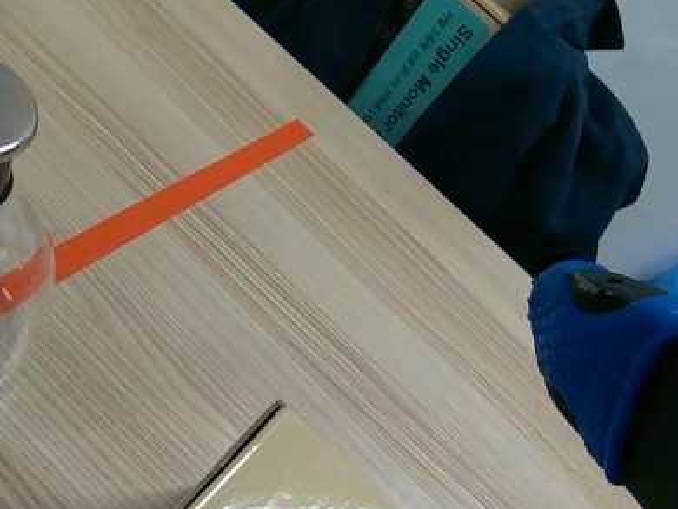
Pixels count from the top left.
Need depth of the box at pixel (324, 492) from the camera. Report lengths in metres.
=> 0.251 metres
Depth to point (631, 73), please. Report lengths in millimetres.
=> 1284 millimetres
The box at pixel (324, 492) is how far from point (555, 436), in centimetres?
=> 27.4 centimetres
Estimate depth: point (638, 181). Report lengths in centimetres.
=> 69.2 centimetres
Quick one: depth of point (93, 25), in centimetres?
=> 50.2 centimetres
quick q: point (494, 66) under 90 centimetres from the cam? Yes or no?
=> Yes
